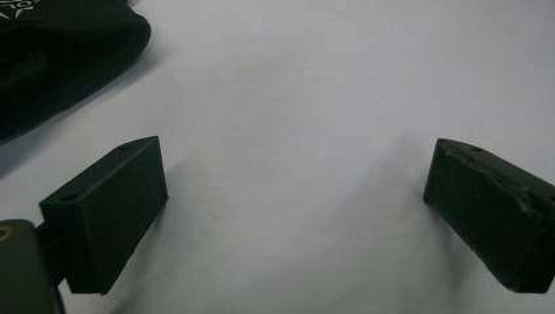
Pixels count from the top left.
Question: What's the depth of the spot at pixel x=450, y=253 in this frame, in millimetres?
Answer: 94 mm

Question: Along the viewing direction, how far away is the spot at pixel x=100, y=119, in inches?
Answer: 4.4 in

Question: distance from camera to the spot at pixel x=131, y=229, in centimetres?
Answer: 7.3 cm

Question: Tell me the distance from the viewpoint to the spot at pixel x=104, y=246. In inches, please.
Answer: 2.5 in

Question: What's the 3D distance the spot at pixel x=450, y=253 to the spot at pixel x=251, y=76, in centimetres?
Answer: 9.9 cm

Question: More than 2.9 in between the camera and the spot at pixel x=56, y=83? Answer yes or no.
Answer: yes

